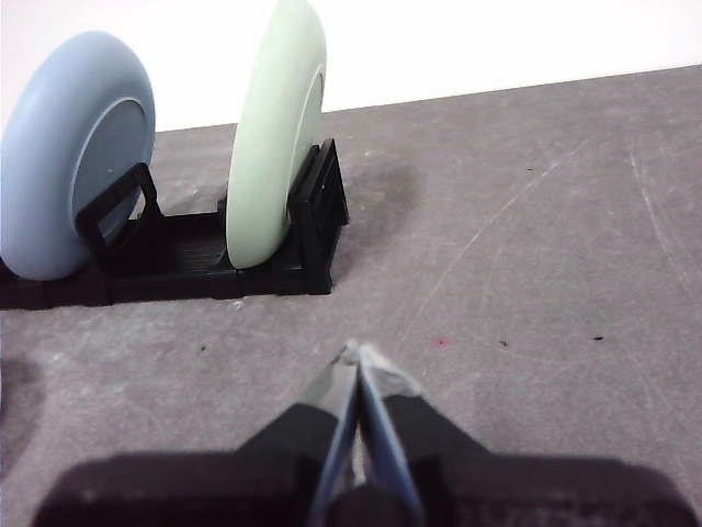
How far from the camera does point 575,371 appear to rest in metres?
0.270

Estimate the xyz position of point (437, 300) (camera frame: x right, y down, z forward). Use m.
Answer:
(0.053, 0.026, 0.341)

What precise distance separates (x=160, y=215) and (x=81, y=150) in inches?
5.44

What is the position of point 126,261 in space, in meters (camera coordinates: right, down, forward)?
(-0.195, 0.000, 0.416)

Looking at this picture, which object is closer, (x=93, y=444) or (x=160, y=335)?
(x=93, y=444)

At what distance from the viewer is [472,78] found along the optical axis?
720mm

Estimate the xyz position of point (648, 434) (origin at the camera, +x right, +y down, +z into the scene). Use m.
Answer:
(0.135, 0.081, 0.233)

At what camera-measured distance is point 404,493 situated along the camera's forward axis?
77 millimetres

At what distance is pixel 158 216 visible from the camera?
0.470m

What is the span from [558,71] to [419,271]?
492mm

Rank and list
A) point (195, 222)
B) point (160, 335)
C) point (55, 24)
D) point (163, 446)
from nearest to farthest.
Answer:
point (163, 446)
point (160, 335)
point (195, 222)
point (55, 24)

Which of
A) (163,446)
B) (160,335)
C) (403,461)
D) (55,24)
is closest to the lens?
(403,461)

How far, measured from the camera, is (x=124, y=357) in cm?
33.9

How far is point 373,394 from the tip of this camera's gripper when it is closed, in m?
0.033

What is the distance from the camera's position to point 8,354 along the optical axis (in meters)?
0.362

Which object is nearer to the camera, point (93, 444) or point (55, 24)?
point (93, 444)

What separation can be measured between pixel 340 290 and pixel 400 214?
0.118 meters

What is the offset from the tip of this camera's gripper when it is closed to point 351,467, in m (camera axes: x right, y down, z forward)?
(-0.004, 0.071, 0.101)

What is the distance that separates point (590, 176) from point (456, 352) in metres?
0.256

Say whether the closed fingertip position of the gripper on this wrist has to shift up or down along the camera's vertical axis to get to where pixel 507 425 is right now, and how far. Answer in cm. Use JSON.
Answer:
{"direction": "down", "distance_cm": 5.6}

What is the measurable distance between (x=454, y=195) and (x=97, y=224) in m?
0.303

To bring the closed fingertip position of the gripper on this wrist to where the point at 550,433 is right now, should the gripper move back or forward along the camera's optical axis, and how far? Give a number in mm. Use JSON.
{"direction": "forward", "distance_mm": 108}

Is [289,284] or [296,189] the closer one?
[296,189]

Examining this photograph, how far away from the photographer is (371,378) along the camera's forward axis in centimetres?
10.8

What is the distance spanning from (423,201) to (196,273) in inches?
8.47

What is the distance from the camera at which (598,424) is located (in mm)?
241

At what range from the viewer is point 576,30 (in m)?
0.672
